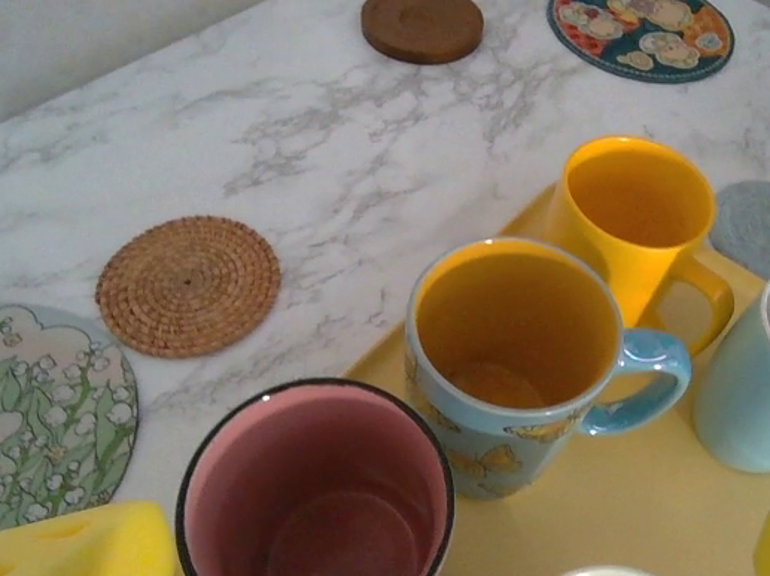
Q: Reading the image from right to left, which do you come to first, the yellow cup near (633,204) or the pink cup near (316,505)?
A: the yellow cup
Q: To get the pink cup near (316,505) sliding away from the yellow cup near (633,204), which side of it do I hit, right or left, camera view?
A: right
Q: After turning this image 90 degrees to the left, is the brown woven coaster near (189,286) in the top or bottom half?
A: bottom
